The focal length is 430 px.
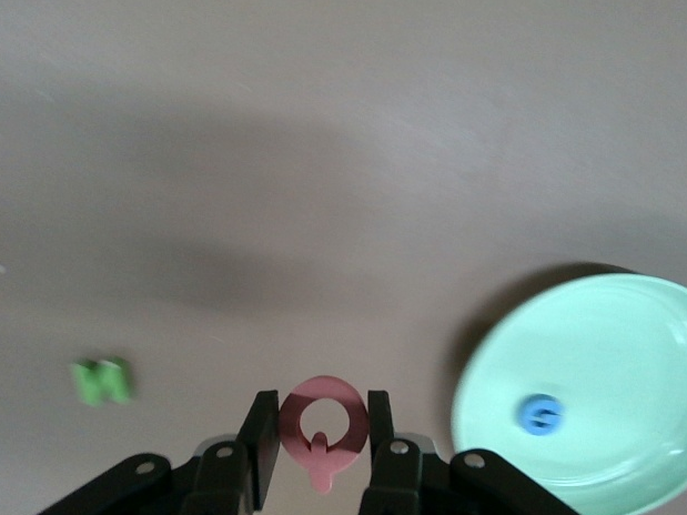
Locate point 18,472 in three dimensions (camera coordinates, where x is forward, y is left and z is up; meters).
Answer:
(0.322, 0.243, -0.160)

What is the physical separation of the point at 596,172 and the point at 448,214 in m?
0.099

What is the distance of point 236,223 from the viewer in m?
0.277

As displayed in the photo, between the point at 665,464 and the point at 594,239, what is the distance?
184 mm

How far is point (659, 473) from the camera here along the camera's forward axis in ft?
1.032

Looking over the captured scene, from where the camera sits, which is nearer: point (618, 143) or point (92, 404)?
point (618, 143)

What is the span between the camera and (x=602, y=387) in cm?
31.1

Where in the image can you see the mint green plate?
(614,456)

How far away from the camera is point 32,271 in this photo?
282mm

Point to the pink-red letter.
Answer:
(323, 427)

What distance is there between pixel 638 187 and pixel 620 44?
0.292 ft

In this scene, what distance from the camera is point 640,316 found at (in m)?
0.296

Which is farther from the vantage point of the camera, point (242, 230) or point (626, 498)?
point (626, 498)

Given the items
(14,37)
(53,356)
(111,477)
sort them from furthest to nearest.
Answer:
(53,356)
(14,37)
(111,477)

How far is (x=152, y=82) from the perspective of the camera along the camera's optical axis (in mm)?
254

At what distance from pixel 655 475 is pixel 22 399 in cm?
46.6

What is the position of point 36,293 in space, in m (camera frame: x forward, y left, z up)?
(0.286, 0.204, -0.024)

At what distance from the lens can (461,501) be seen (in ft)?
0.335

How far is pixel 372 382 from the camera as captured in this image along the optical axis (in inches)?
12.18
